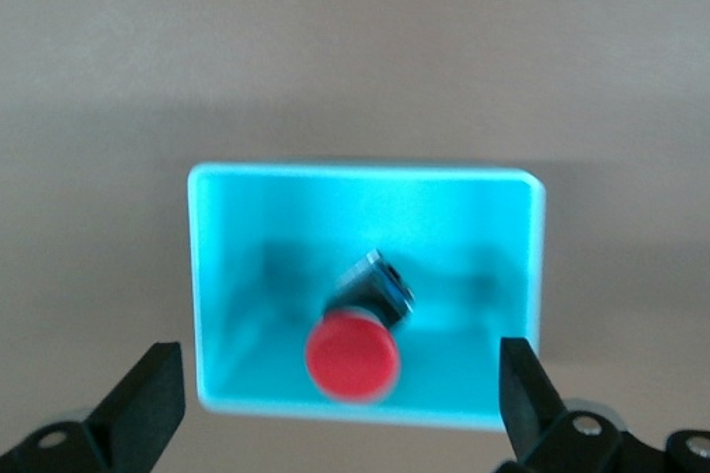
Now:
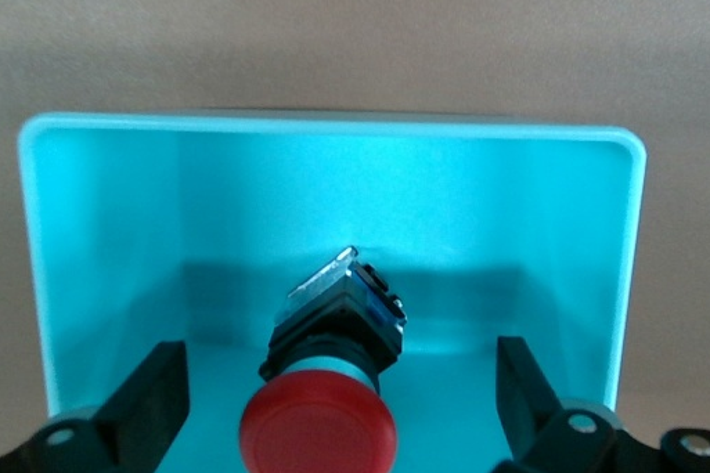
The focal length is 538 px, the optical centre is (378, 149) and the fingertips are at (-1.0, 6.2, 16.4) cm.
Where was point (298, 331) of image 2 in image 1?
[342, 302]
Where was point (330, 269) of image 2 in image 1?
[362, 263]
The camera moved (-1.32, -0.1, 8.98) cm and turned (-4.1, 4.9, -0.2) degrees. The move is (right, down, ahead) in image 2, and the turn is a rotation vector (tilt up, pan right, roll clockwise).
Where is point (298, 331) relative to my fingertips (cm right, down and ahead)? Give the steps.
Same point in image 1: (342, 302)
Lens distortion: small
Without the rotation = (342, 302) rotated by (4.1, -4.9, 0.2) degrees = (296, 262)
Disparity in y = 262 - 331 = -69 px
Pixels from centre = 262 - 149 = 113 px
Depth = (focal length * move down - pixels from centre * move ahead) / disparity = (538 * (-0.1) - 113 * 8.98) / (-69) = (-53.8 - 1014.74) / (-69) = -1068.54 / (-69) = 15.5 cm
Right of the camera = (x - centre x) * depth / focal length = (298 - 378) * 15.5 / 538 = -2.3 cm
Down from the camera = (y - centre y) * depth / focal length = (331 - 149) * 15.5 / 538 = 5.2 cm
From the fingertips = (right, down, depth) - fingertips = (-2.3, 5.2, 15.5) - (-1.0, 6.2, 16.4) = (-1.3, -1.0, -0.9) cm
Between the fingers? maybe
